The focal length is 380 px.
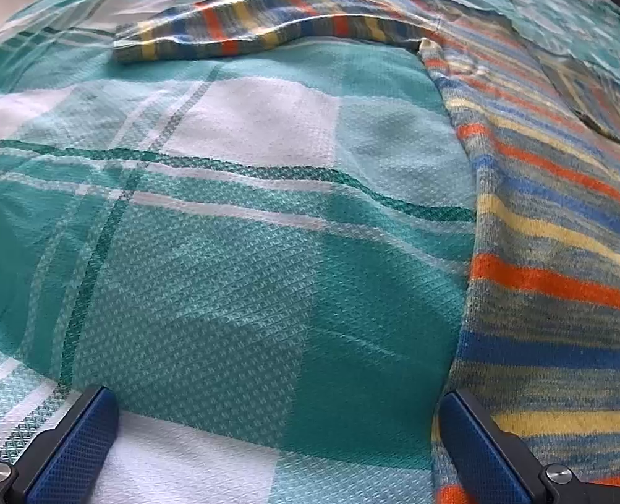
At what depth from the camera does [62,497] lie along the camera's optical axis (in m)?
0.057

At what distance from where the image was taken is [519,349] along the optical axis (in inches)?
4.33

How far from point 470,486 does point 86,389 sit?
0.105 m

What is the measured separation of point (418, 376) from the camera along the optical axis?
0.332 ft

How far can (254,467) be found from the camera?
0.266 feet

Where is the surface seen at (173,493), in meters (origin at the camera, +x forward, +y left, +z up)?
(0.072, 0.031, -0.057)

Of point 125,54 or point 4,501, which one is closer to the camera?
point 4,501

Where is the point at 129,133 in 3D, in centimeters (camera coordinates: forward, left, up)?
(15.0, 7.8, 5.4)

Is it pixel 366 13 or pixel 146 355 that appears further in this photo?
pixel 366 13

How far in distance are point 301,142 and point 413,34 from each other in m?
0.183

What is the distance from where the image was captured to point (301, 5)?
0.269 metres

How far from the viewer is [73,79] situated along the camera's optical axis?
0.625 feet

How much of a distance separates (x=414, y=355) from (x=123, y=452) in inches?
3.34

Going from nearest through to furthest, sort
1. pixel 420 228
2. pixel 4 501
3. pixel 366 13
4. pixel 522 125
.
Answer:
1. pixel 4 501
2. pixel 420 228
3. pixel 522 125
4. pixel 366 13

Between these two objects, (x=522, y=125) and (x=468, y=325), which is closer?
(x=468, y=325)

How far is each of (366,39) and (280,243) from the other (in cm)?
20.5

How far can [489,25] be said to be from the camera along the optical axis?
33.2 cm

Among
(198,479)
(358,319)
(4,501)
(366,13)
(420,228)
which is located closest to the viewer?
(4,501)

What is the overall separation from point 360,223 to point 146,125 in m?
0.105

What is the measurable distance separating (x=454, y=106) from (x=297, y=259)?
13.4cm

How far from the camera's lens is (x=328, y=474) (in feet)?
0.271

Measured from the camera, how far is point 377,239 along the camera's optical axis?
124 millimetres

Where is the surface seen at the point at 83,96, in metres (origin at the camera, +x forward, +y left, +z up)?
(0.174, 0.124, 0.091)
